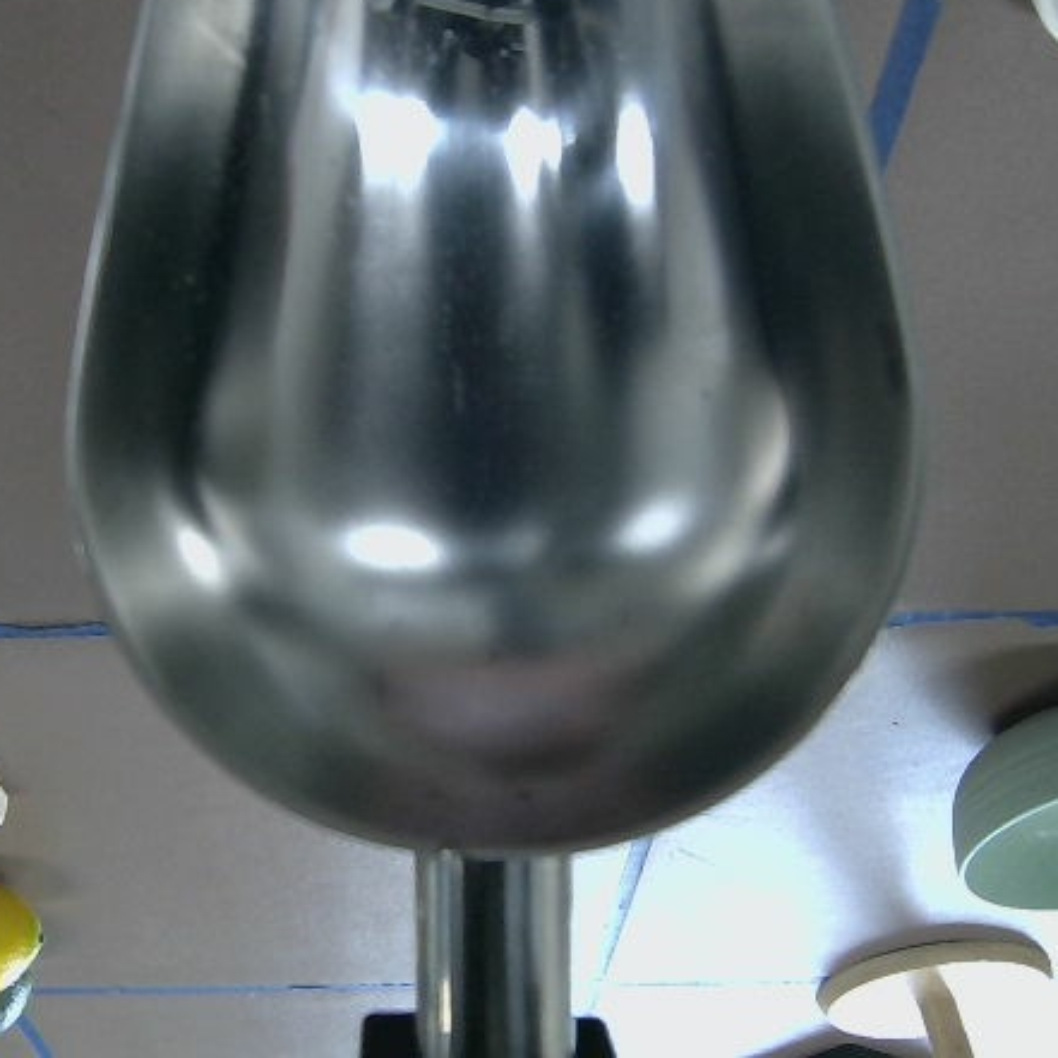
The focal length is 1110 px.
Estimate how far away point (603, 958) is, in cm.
71.6
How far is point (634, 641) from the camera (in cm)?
13.4
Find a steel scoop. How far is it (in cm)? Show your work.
Pixel: (418, 627)
Opposite edges: (75, 380), (908, 380)
Span in the image = 908 - 75 = 833 px
Physical span ~ 9.9 cm
Distance = focal length * physical span / span in the image = 1110 * 9.9 / 833 = 13.2 cm
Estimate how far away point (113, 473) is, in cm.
13.5
